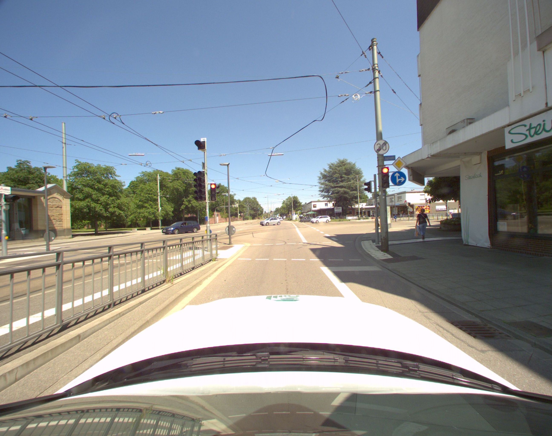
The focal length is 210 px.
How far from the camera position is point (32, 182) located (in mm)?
26084

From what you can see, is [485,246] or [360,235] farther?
[360,235]

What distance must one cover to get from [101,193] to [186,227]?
45.6ft

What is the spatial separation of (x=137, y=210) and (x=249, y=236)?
29808 mm

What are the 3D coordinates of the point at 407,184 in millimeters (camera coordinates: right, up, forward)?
(4939, 1239, 8017)

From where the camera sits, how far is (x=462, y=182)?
790 cm

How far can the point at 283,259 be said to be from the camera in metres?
7.46

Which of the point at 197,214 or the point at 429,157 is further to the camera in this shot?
the point at 197,214

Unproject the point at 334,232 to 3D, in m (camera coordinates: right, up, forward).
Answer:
(4.84, -1.39, 18.34)

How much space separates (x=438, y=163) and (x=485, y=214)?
260 cm

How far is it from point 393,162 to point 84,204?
1222 inches

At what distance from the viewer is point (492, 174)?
22.6ft

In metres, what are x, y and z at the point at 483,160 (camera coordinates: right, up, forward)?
(7.01, 1.92, 7.11)

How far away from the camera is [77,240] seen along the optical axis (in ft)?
66.7

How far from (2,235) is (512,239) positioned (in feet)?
104

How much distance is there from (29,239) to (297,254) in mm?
24441

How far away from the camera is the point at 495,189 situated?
6.98m

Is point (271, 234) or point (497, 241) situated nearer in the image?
point (497, 241)

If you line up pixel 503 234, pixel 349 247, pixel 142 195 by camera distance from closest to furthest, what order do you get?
pixel 503 234 < pixel 349 247 < pixel 142 195

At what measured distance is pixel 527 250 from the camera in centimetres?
601

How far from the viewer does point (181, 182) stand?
4672cm

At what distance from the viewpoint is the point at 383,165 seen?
325 inches

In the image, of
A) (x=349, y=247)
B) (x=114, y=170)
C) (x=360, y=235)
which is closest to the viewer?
(x=349, y=247)
